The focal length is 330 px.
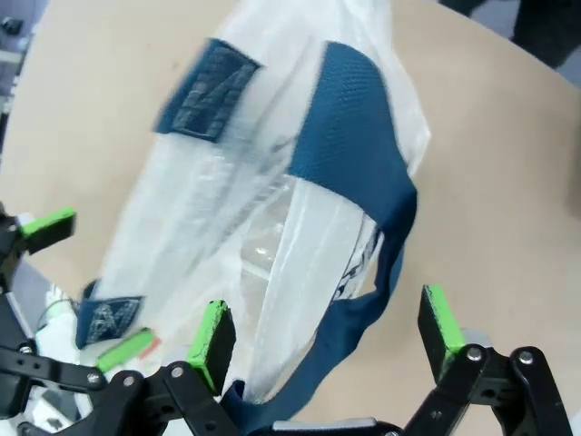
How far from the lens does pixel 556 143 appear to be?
315 millimetres

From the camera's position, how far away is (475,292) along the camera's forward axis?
0.352 meters

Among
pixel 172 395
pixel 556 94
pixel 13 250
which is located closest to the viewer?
pixel 172 395

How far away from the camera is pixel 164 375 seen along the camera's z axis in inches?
3.59

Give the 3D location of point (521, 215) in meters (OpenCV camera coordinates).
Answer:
(0.273, -0.009, 0.334)

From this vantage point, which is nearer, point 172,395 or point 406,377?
point 172,395

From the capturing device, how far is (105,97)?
0.397m

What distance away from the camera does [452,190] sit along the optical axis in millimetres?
341

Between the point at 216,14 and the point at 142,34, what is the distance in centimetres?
11.7

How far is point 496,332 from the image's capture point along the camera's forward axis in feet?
1.165

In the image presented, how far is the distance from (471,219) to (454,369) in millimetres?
311

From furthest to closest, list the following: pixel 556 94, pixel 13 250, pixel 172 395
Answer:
pixel 556 94 → pixel 13 250 → pixel 172 395

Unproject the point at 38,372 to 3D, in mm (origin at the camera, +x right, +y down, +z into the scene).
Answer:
(-119, 69, 107)

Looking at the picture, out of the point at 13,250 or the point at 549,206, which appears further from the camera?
the point at 549,206

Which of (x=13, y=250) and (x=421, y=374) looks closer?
(x=13, y=250)

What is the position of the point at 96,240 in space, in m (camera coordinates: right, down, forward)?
(-0.289, 0.025, 0.419)

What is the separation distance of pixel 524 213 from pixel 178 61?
478mm

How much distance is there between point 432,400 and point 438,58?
36.8 cm

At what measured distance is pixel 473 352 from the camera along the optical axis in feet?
0.267

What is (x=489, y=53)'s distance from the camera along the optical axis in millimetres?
309

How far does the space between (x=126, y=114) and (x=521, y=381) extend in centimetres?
48.0

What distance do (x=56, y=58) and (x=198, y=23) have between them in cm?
27.8

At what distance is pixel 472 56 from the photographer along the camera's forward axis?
31.3cm
